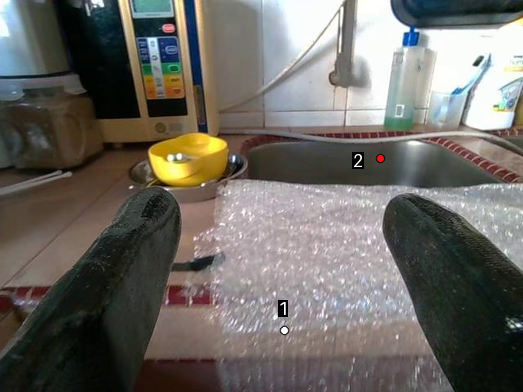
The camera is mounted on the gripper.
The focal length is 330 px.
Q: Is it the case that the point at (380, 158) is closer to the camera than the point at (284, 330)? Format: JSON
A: {"result": false}
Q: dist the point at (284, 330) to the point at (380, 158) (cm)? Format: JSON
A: {"result_cm": 54.9}
